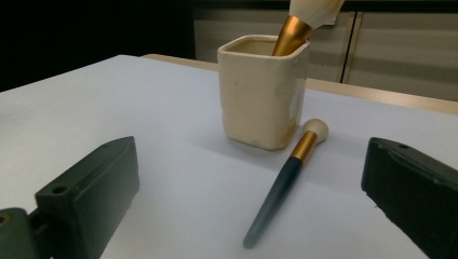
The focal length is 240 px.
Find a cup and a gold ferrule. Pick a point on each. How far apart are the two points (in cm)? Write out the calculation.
Cup: at (261, 78), depth ≈ 21.8 cm
Gold ferrule: at (296, 30), depth ≈ 23.7 cm
Offset in the image plane ≈ 6.5 cm
Depth offset = 23.7 - 21.8 = 1.9 cm
Distance = sqrt(offset in the image plane^2 + depth offset^2) = sqrt(6.5^2 + 1.9^2) = 6.8 cm
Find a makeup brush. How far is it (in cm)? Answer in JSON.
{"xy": [315, 126], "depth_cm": 26.4}
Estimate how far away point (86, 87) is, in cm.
46.6
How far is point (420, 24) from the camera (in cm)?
110.7
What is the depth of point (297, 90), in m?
0.24
